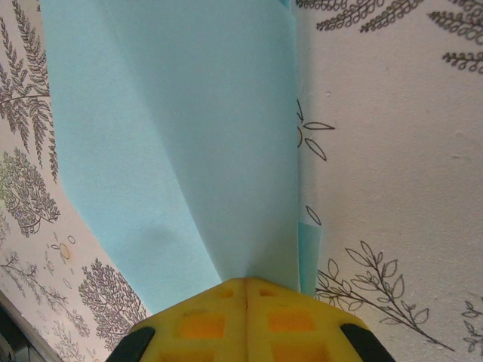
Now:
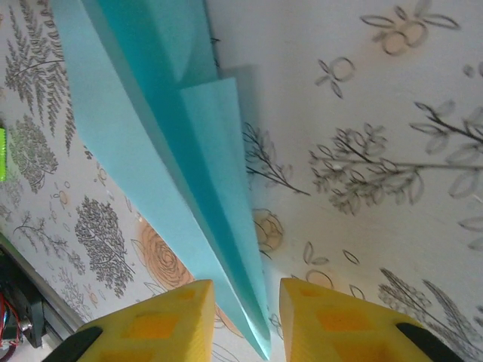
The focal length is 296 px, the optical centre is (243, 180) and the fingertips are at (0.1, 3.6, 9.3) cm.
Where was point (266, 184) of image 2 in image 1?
[381, 319]
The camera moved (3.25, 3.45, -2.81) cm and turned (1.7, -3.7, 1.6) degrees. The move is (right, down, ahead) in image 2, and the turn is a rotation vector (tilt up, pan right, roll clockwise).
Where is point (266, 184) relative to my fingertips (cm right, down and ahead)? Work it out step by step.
Match in image 1: (381, 319)
Lens distortion: small
Without the rotation = (381, 319) rotated by (-1.7, 3.7, -1.6) degrees = (411, 330)
Disparity in y = 330 − 184 = 146 px
Pixels from centre = 330 − 180 = 150 px
Depth = (focal length × move down − pixels from centre × move ahead) ÷ disparity = (296 × 3.45 − 150 × (-2.81)) ÷ 146 = (1021.2 − (-421.5)) ÷ 146 = 1442.7 ÷ 146 = 9.9 cm
Right of the camera = (x − centre x) × depth ÷ focal length = (266 − 243) × 9.9 ÷ 296 = 0.8 cm
Down from the camera = (y − centre y) × depth ÷ focal length = (184 − 180) × 9.9 ÷ 296 = 0.1 cm
From the fingertips = (right, down, depth) − fingertips = (0.8, 0.1, 9.9) − (0.1, 3.6, 9.3) = (0.7, -3.5, 0.6) cm
Is that point where the fingertips would close? no
